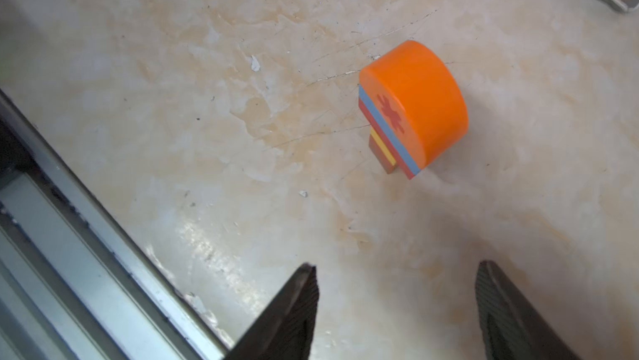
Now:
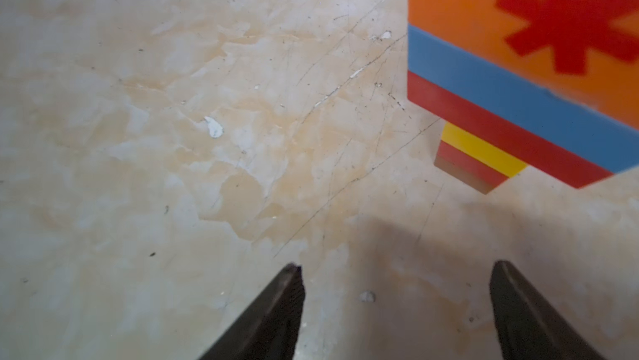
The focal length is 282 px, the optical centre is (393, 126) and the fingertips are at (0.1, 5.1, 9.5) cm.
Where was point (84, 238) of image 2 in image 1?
[162, 92]
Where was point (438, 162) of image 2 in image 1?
[370, 145]
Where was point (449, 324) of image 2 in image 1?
[337, 225]
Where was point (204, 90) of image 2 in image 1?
[257, 38]
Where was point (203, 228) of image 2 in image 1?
[229, 118]
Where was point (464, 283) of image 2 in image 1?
[354, 210]
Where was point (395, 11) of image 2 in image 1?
[389, 45]
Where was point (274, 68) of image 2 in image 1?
[303, 45]
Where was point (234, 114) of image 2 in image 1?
[270, 62]
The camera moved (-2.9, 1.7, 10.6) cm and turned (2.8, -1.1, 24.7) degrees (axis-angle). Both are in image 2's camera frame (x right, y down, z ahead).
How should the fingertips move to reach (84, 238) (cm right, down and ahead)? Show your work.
Same point in image 1: (162, 92)
Lens distortion: small
With the camera's turn undone = (162, 92) rotated by (-2.8, 1.1, -24.7) degrees = (180, 203)
Shift in x = 180 − 84 = 96 px
Pixels from centre = 180 − 393 = -213 px
Depth = (focal length × move right − pixels from centre × move ahead) / shift = (282 × (-2.9) − (-213) × 10.6) / 96 = (-817.8 − (-2257.8)) / 96 = 1440 / 96 = 15.0 cm
Right of the camera ≈ -16.6 cm
Down from the camera ≈ 5.6 cm
Offset = (right, down, depth) − fingertips = (-16.6, 5.6, 15.0) − (0.1, 5.1, 9.5) = (-16.7, 0.5, 5.5) cm
Between the fingers? no
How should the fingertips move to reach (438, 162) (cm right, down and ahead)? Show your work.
Same point in image 1: (370, 145)
Lens distortion: small
With the camera's turn undone = (370, 145) rotated by (-2.8, 1.1, -24.7) degrees = (388, 165)
Shift in x = 388 − 438 = -50 px
Pixels from centre = 388 − 393 = -5 px
Depth = (focal length × move right − pixels from centre × move ahead) / shift = (282 × (-2.9) − (-5) × 10.6) / (-50) = (-817.8 − (-53)) / (-50) = -764.8 / (-50) = 15.3 cm
Right of the camera ≈ 2.4 cm
Down from the camera ≈ 1.8 cm
Offset = (right, down, depth) − fingertips = (2.4, 1.8, 15.3) − (0.1, 5.1, 9.5) = (2.3, -3.3, 5.8) cm
Between the fingers? no
